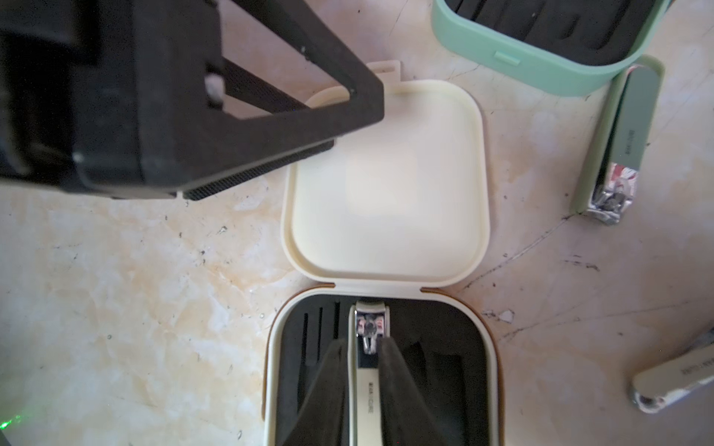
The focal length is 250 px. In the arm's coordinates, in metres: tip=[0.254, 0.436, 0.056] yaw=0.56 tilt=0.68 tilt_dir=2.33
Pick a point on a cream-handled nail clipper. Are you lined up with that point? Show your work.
Cream-handled nail clipper: at (367, 385)
Spot straight below the gripper: (364, 347)
Offset right in the image ≈ 0.001 m
Offset up in the image ≈ -0.016 m
Image right, in the arm's axes = (cos(yaw), sin(yaw)) = (cos(0.56), sin(0.56)) = (0.847, 0.531)
Image up, in the arm's axes = (-sin(yaw), cos(yaw)) = (-0.531, 0.847)
Move = offset right × image right + offset up × image up = 0.001 × (0.847, 0.531) + (-0.016) × (-0.531, 0.847) = (0.009, -0.013) m
Target = tip + move = (0.254, 0.436) + (0.009, -0.013) = (0.263, 0.423) m
Length of the move = √(0.009² + (-0.013)²) = 0.016 m
Lined up (within 0.02 m)? 0.016 < 0.02, so yes
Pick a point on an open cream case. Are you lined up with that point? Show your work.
Open cream case: at (270, 367)
Spot straight below the gripper: (364, 347)
Offset right in the image ≈ -0.049 m
Offset up in the image ≈ -0.012 m
Image right, in the arm's axes = (cos(yaw), sin(yaw)) = (cos(0.56), sin(0.56)) = (0.847, 0.531)
Image up, in the arm's axes = (-sin(yaw), cos(yaw)) = (-0.531, 0.847)
Move = offset right × image right + offset up × image up = -0.049 × (0.847, 0.531) + (-0.012) × (-0.531, 0.847) = (-0.035, -0.036) m
Target = tip + move = (0.254, 0.436) + (-0.035, -0.036) = (0.219, 0.400) m
Length of the move = √((-0.035)² + (-0.036)²) = 0.050 m
Lined up (within 0.02 m)? 0.050 ≥ 0.02, so no
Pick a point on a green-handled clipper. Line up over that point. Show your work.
Green-handled clipper: at (625, 147)
Spot straight below the gripper: (364, 347)
Offset right in the image ≈ 0.126 m
Offset up in the image ≈ 0.088 m
Image right, in the arm's axes = (cos(yaw), sin(yaw)) = (cos(0.56), sin(0.56)) = (0.847, 0.531)
Image up, in the arm's axes = (-sin(yaw), cos(yaw)) = (-0.531, 0.847)
Move = offset right × image right + offset up × image up = 0.126 × (0.847, 0.531) + 0.088 × (-0.531, 0.847) = (0.060, 0.141) m
Target = tip + move = (0.254, 0.436) + (0.060, 0.141) = (0.314, 0.577) m
Length of the move = √(0.060² + 0.141²) = 0.153 m
Lined up before the move (within 0.02 m)? 0.153 ≥ 0.02, so no
